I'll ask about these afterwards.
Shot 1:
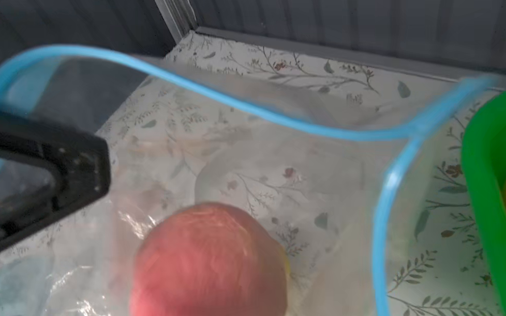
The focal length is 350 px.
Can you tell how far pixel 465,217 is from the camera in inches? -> 14.2 inches
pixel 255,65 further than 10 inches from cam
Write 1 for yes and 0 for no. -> 1
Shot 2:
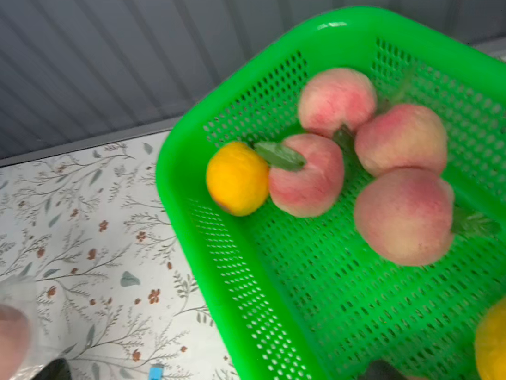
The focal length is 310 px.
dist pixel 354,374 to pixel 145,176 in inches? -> 13.4 inches
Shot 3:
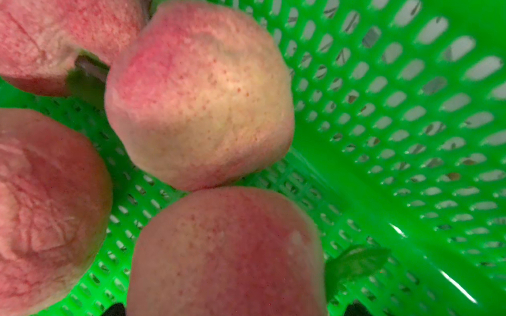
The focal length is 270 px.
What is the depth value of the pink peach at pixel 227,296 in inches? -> 2.7 inches
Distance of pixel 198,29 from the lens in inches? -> 2.8 inches
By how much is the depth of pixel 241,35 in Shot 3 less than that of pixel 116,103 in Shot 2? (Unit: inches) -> 15.9 inches
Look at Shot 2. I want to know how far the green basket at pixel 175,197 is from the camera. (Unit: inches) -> 11.2 inches
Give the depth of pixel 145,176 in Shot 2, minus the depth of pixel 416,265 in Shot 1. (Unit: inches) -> 3.8 inches
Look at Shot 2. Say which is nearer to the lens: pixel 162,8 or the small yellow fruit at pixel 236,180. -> the small yellow fruit at pixel 236,180
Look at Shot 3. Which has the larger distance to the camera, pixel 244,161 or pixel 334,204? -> pixel 334,204
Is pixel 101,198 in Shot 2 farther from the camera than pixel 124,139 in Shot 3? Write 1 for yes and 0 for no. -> 1
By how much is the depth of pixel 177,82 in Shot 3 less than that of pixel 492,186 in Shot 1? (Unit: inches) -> 7.8 inches
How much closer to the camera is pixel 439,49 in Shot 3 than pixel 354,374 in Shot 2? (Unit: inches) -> 7.2 inches
